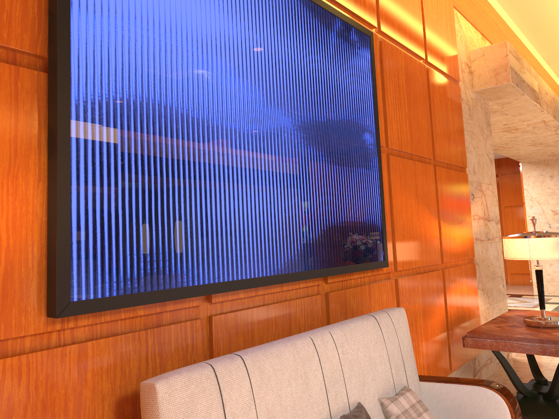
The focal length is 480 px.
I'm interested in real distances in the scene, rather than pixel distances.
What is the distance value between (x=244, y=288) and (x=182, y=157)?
1.88 ft

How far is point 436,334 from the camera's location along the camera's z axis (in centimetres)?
346

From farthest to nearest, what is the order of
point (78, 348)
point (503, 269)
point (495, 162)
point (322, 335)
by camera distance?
1. point (495, 162)
2. point (503, 269)
3. point (322, 335)
4. point (78, 348)

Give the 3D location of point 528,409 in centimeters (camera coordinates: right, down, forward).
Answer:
(174, 154, 338)

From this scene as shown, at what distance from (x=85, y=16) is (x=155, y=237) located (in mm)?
729

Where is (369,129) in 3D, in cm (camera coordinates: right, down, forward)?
(54, -36, 287)

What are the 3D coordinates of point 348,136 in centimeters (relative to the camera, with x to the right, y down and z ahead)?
(38, -30, 267)

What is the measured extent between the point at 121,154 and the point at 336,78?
1.44 metres

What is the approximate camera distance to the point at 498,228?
5106 millimetres

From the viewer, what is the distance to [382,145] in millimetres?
3094

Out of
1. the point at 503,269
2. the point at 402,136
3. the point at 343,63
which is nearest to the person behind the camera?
the point at 343,63

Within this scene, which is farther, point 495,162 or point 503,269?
point 495,162

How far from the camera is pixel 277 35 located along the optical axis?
2.25m

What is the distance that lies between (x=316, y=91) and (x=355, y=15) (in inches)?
33.5

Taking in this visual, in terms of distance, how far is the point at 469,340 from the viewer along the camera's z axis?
340cm

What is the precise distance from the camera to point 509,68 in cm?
471

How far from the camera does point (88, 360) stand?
144cm

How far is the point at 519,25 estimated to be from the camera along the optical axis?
22.4ft

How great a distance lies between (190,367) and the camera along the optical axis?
1481 millimetres

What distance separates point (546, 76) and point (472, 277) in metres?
5.58

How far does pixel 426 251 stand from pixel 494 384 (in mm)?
1254

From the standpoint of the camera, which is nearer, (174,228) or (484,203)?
(174,228)

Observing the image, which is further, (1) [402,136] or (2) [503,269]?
(2) [503,269]
